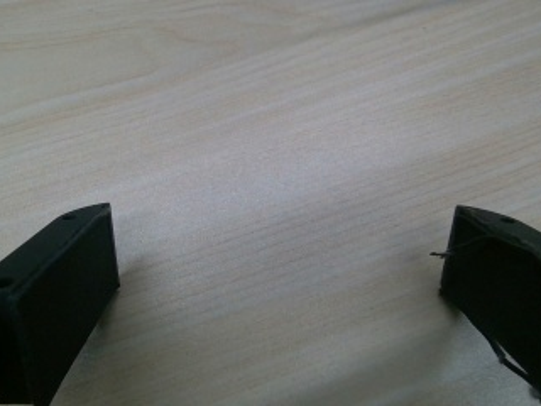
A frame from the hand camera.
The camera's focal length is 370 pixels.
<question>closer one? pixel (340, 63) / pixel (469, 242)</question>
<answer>Pixel (469, 242)</answer>
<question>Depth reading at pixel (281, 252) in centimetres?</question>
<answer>10.9cm</answer>
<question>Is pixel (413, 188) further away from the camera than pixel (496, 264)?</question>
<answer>Yep</answer>
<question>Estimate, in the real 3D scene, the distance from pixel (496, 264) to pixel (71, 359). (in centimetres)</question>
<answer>8.8cm</answer>
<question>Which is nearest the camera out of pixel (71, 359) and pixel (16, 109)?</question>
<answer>Pixel (71, 359)</answer>
